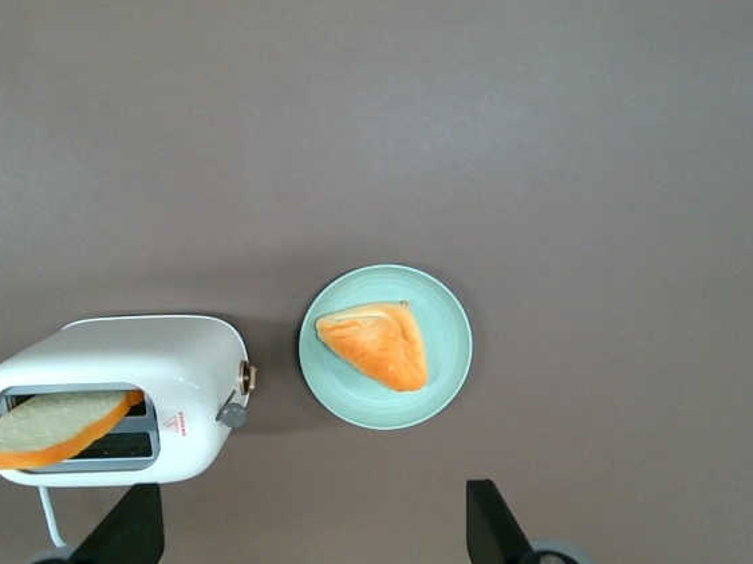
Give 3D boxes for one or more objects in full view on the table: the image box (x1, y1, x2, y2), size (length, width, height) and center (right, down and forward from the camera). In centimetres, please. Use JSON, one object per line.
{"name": "light green plate", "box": [299, 264, 473, 430], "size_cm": [20.1, 19.5, 1.9], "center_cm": [1.1, 7.9, 61.6]}

